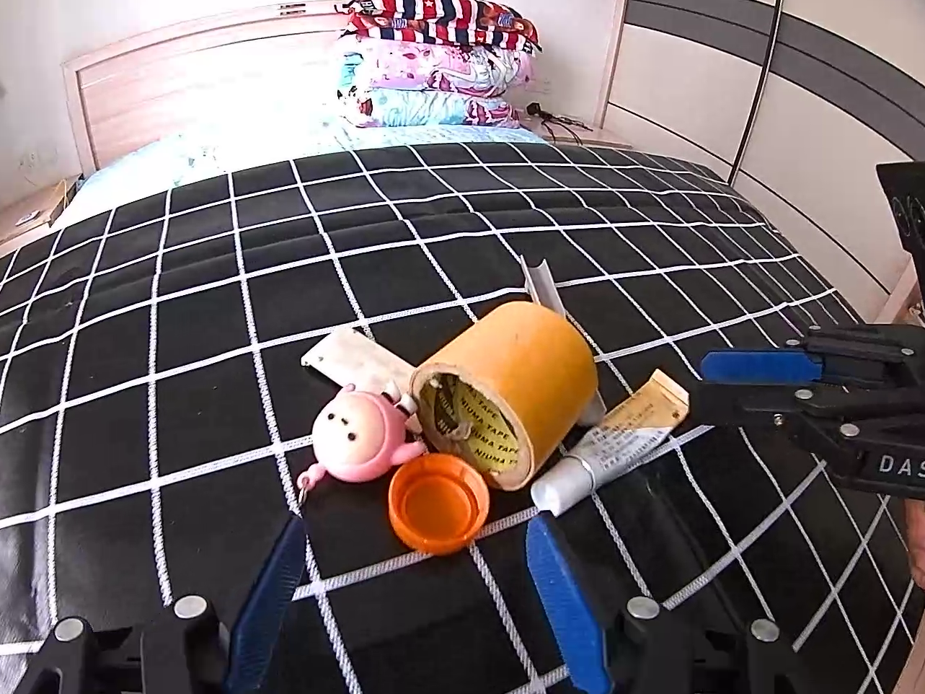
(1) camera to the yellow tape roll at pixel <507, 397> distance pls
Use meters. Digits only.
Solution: 0.113
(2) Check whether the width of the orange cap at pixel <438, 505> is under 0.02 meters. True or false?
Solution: False
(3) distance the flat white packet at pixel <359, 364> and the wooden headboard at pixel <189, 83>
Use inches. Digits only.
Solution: 68.8
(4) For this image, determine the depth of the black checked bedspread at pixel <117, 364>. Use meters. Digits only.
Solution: 0.166
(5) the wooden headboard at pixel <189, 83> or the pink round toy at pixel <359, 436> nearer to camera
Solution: pink round toy
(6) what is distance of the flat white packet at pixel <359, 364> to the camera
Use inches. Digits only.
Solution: 6.5
